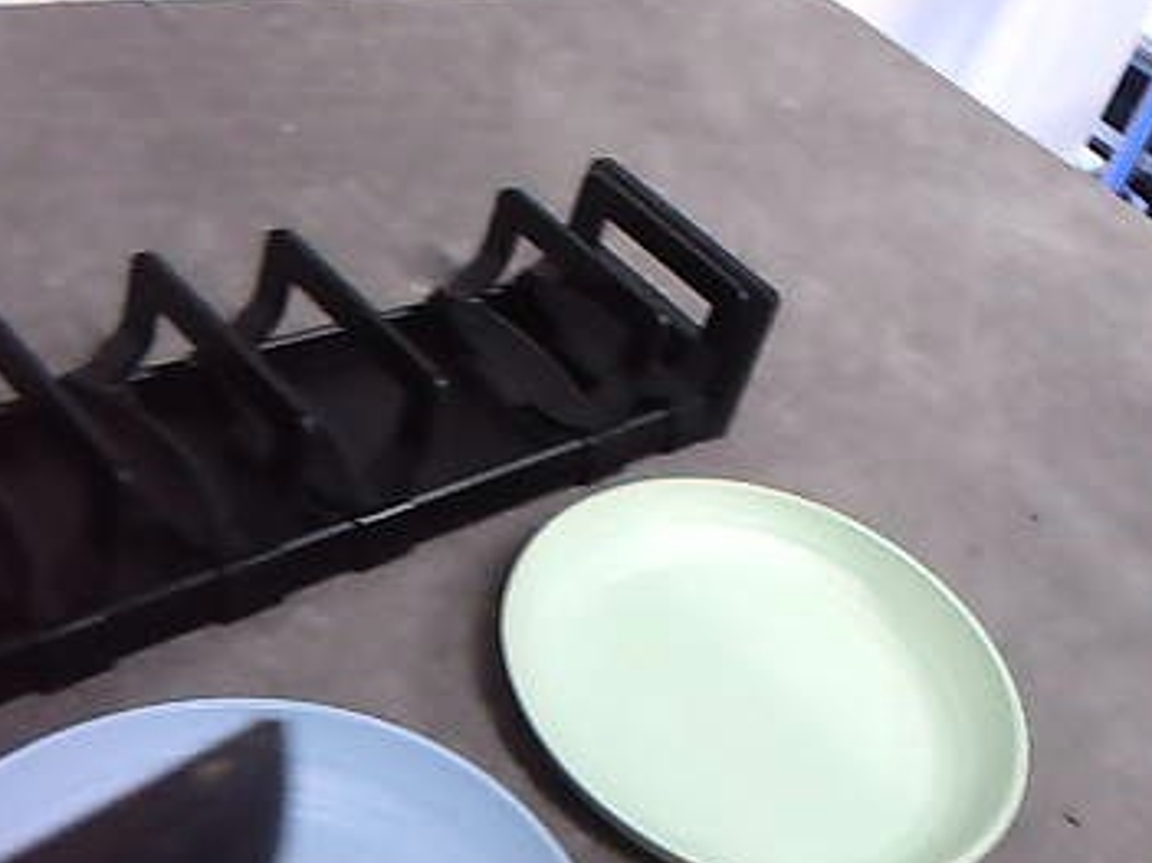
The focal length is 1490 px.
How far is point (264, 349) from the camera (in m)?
0.590
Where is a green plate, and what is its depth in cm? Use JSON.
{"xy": [756, 680], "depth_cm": 56.8}
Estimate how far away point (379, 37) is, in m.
0.878
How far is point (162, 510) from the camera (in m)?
0.508
